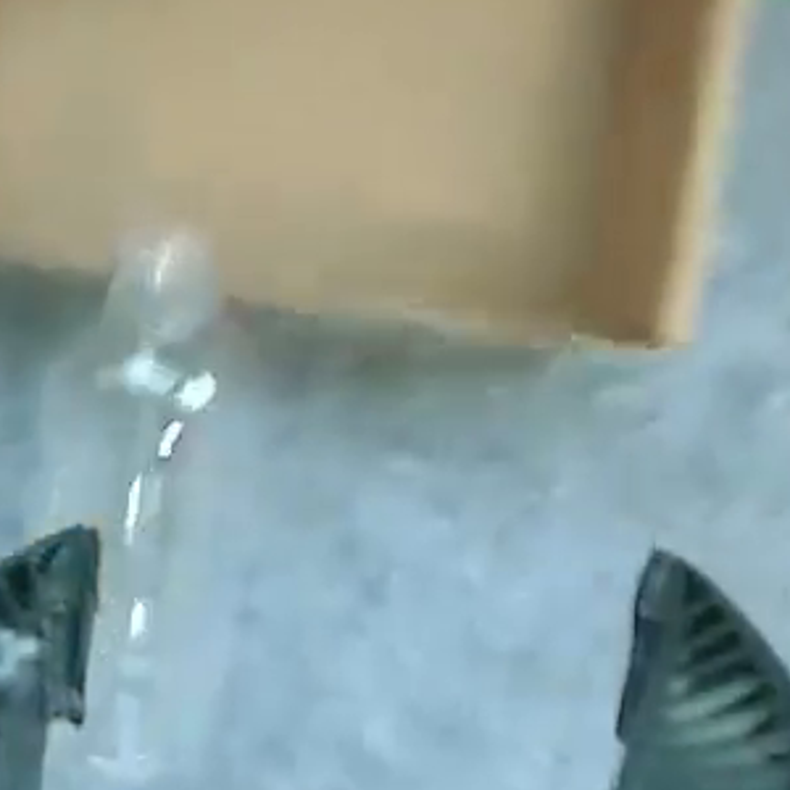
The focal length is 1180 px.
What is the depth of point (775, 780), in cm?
8.9
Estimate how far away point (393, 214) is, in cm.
25.9
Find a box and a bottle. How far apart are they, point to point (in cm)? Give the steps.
Box: pixel (422, 69), depth ≈ 25.8 cm
Bottle: pixel (130, 404), depth ≈ 26.2 cm
Difference across the image ≈ 9.7 cm
Depth difference = 26.2 - 25.8 = 0.4 cm
Straight-line distance = sqrt(difference across the image^2 + depth difference^2) = sqrt(9.7^2 + 0.4^2) = 9.7 cm
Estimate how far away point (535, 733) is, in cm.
26.4
